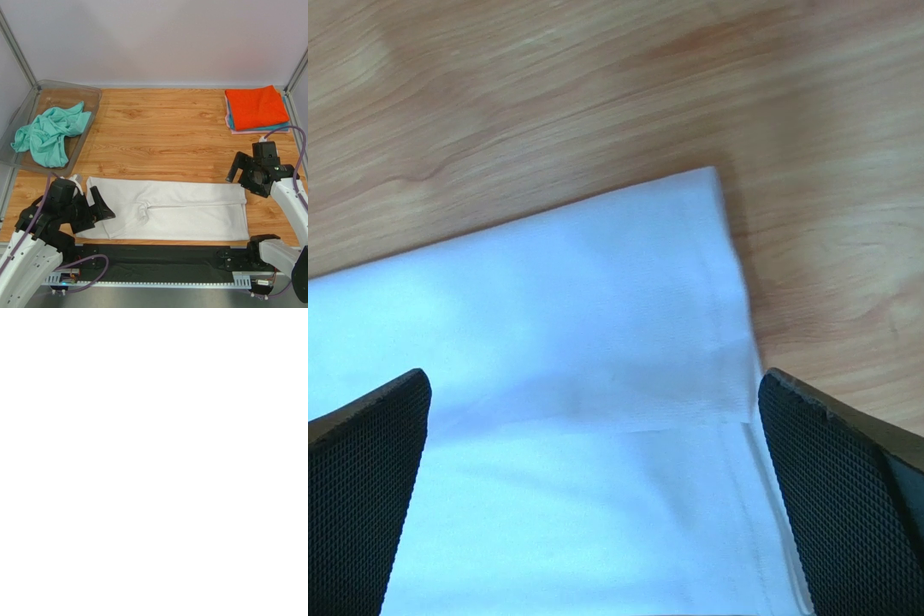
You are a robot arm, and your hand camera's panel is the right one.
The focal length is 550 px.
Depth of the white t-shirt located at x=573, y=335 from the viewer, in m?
0.231m

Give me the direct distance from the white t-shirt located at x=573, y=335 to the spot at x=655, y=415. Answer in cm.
5.0cm

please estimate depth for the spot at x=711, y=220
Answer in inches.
7.8in

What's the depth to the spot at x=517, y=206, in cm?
21.2cm

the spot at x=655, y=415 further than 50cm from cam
no

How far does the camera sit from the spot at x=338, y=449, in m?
0.094m

